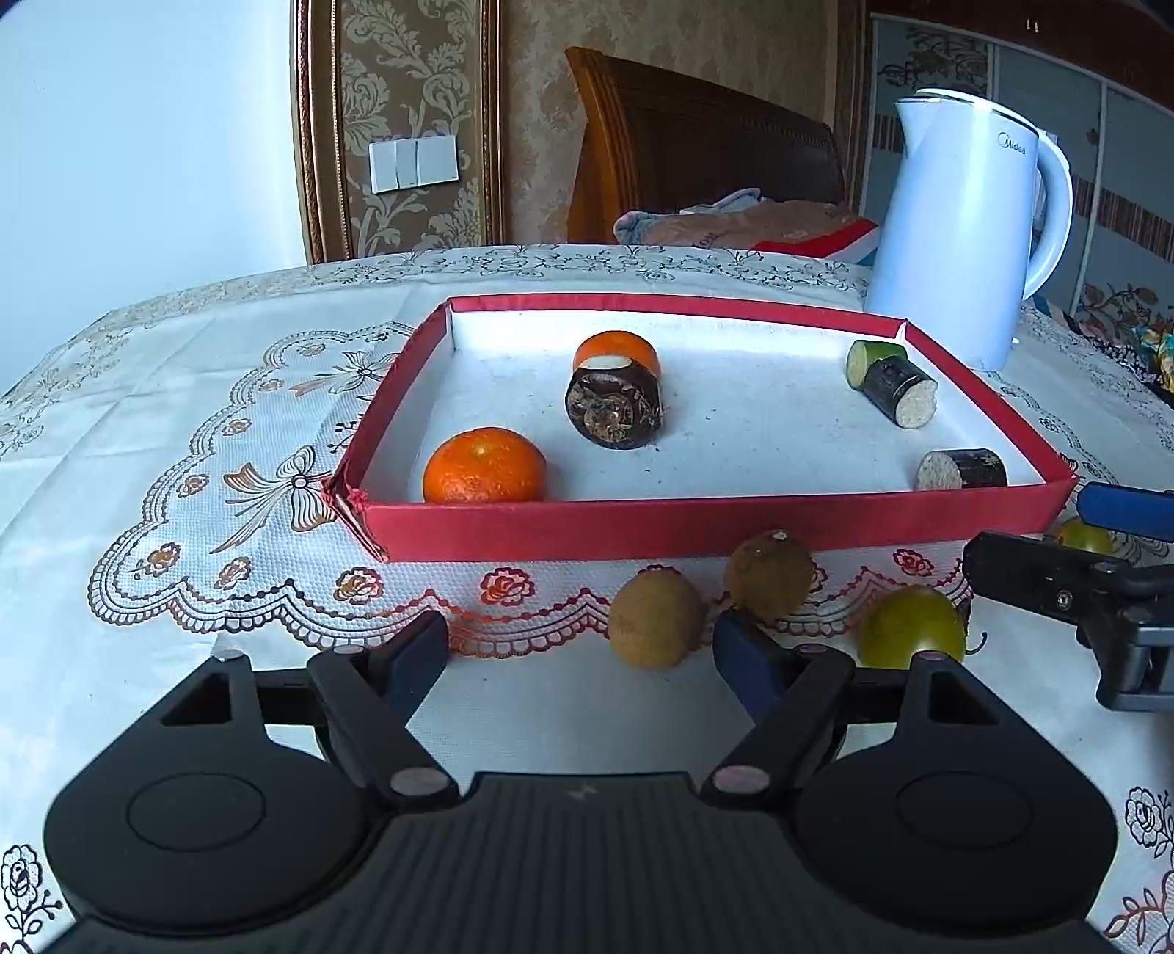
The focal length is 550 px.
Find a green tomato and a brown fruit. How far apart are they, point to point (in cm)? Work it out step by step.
Green tomato: pixel (910, 621), depth ≈ 13.6 cm
Brown fruit: pixel (658, 610), depth ≈ 14.8 cm
Gap across the image ≈ 7.5 cm
Depth gap = 14.8 − 13.6 = 1.2 cm
Distance = √(gap across the image² + depth gap²) = √(7.5² + 1.2²) = 7.6 cm
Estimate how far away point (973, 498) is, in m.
0.179
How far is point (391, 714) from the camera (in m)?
0.074
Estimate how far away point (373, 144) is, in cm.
72.3
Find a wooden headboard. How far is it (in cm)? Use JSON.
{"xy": [670, 140], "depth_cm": 116.5}
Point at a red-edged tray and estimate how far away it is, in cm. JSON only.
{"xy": [768, 442], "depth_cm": 25.4}
